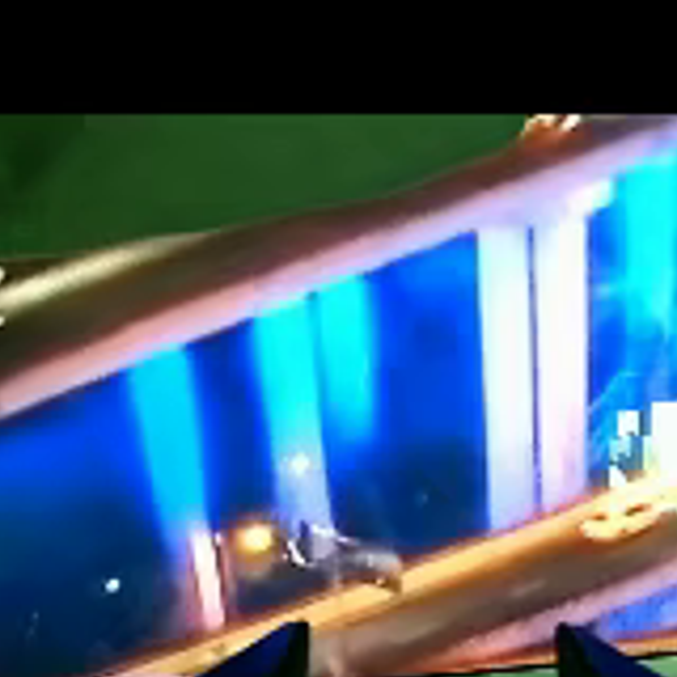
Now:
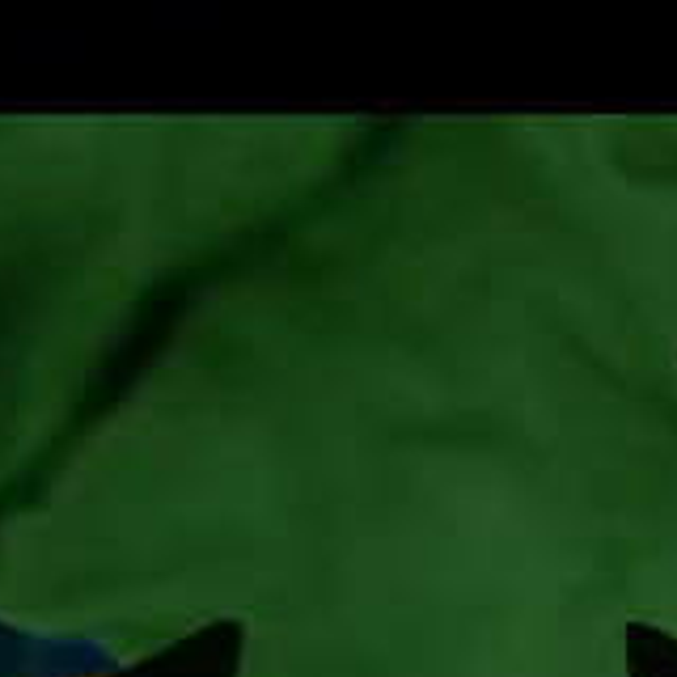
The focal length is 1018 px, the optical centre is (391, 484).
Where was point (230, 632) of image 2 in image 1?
on the gripper
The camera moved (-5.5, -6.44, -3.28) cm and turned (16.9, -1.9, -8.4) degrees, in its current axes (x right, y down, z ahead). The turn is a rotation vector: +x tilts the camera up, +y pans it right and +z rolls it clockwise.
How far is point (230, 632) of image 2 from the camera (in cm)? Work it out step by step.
Match in image 1: it moves with the camera, so can't triangulate
Estimated depth ≈ 16.0 cm
